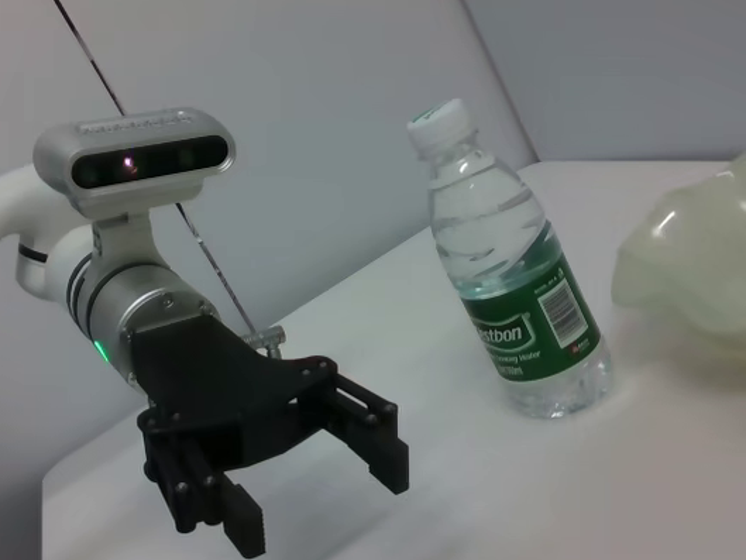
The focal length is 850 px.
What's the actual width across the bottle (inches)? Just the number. 2
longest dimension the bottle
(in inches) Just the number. 7
